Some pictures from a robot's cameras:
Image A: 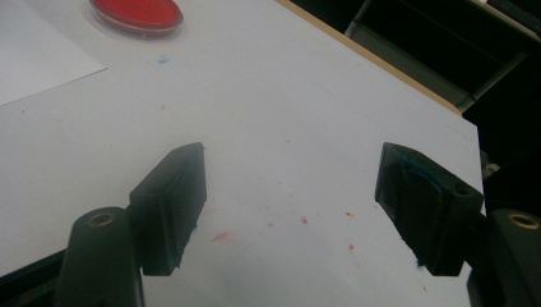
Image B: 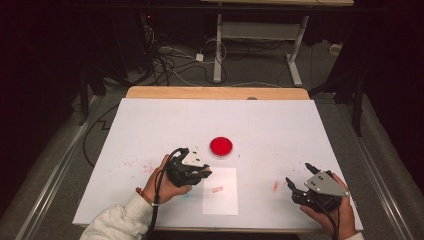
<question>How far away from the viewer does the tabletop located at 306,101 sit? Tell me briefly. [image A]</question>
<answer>280 millimetres from the camera.</answer>
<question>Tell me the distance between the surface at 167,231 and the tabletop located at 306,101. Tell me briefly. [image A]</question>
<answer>Just about 230 millimetres.</answer>
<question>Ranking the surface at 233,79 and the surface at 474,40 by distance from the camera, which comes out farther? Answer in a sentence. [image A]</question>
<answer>The surface at 474,40 lies farther out.</answer>
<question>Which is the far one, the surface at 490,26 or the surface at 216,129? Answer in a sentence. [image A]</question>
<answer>The surface at 490,26 is further.</answer>
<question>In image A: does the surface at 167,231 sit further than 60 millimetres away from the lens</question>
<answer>yes</answer>
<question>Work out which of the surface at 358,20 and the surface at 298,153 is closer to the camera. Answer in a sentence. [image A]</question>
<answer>It looks like the surface at 298,153 is nearer.</answer>
